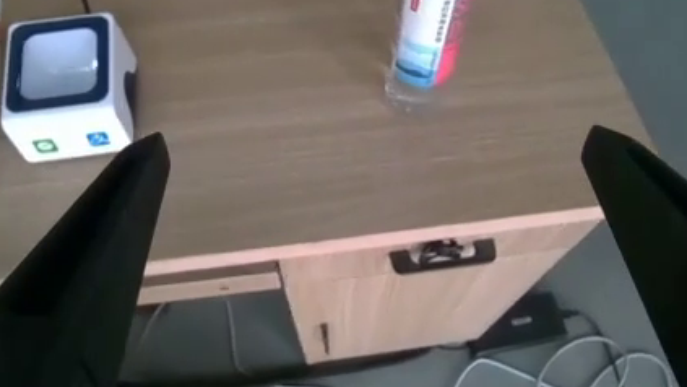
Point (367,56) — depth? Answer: 53.2 centimetres
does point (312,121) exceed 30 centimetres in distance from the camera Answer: Yep
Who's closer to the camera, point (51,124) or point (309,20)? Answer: Point (51,124)
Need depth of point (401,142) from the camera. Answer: 48.4 centimetres
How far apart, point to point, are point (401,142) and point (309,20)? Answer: 17.8 centimetres
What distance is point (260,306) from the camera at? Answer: 111.8 centimetres
